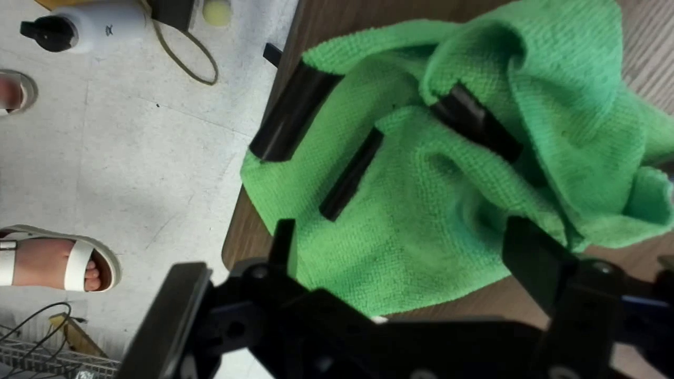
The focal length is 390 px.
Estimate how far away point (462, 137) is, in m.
0.141
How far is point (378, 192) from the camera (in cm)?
17.5
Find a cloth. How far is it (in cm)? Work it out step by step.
Position in the image: (416, 195)
Edge pixels: (257, 211), (636, 94)
Size in pixels = √((636 − 257)² + (211 − 94)²) = 397 px
Actual size ≈ 16.7 cm
Distance = focal length × actual size ÷ size in pixels = 390 × 16.7 ÷ 397 = 16.4 cm
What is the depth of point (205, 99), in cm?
89.1
